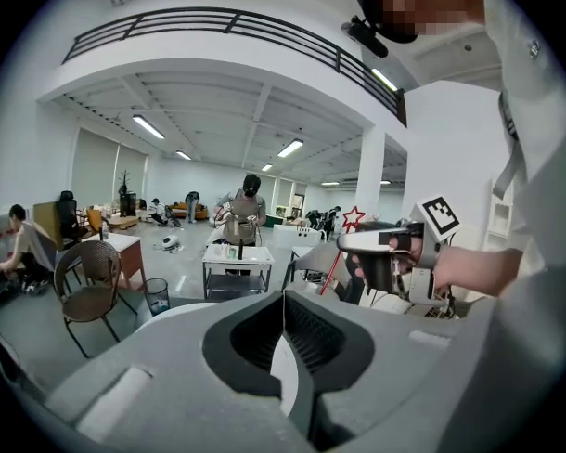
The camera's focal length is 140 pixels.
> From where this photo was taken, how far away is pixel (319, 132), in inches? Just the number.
93.0
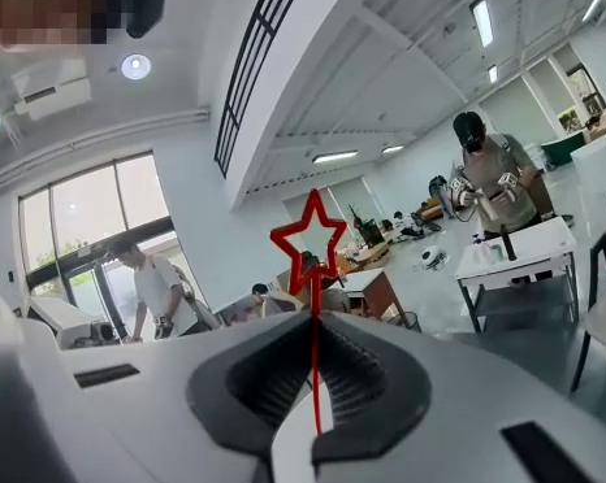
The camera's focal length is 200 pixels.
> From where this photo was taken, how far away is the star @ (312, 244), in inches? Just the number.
184.4
